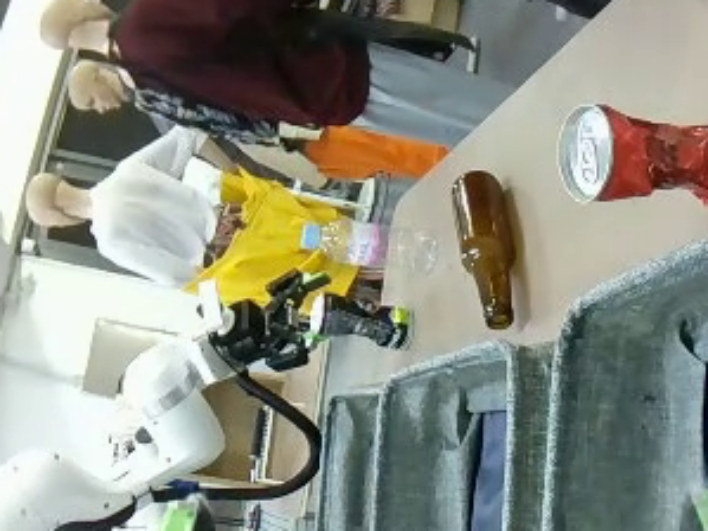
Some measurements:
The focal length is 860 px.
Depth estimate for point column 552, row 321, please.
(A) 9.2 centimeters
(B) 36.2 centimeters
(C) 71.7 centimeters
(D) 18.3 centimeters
C

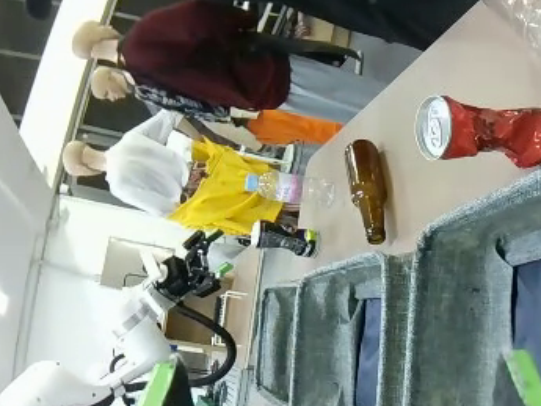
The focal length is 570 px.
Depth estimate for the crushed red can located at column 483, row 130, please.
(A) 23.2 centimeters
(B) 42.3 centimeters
B

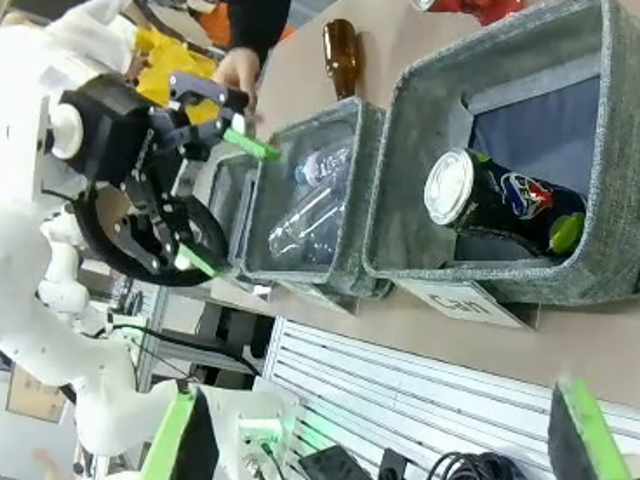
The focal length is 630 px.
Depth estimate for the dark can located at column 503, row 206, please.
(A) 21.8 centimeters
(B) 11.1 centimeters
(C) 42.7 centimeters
C

